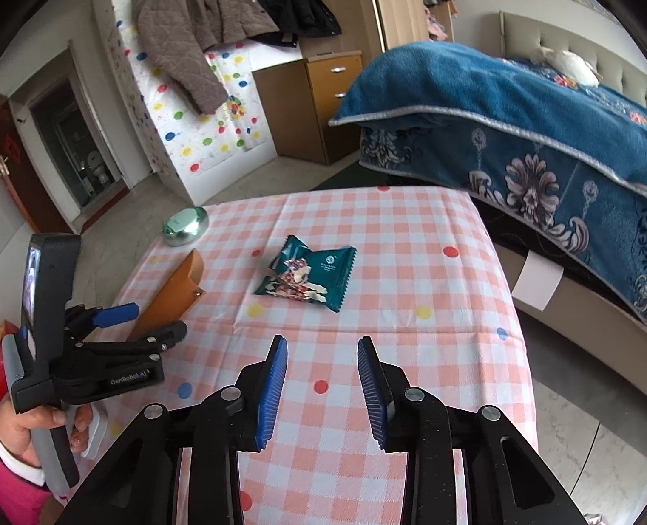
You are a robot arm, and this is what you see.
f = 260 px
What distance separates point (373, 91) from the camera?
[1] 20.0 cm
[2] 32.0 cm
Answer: [2]
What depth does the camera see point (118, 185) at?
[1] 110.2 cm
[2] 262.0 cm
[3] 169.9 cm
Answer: [2]
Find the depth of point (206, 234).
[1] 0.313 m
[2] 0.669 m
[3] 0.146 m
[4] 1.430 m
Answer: [1]
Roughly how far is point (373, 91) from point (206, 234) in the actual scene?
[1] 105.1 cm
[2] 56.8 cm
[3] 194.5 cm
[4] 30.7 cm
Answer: [4]
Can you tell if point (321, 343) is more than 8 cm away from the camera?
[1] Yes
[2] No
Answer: [1]
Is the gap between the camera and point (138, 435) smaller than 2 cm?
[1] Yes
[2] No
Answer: [2]
